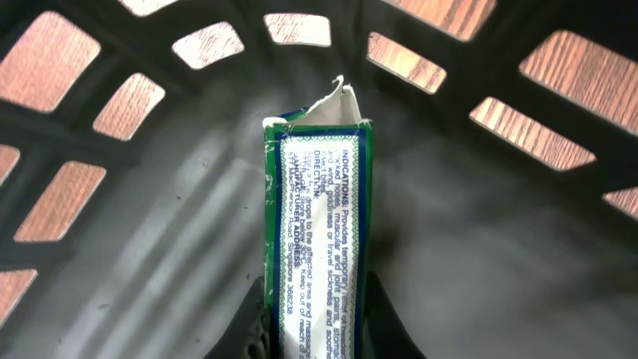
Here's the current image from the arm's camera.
In camera coordinates, the surface at (306, 81) has a depth of 4 inches.
Measured from the camera, the closer of the surface at (65, 336) and the surface at (318, 33) is the surface at (318, 33).
From the surface at (585, 201) to the surface at (124, 285) it is 6 inches.
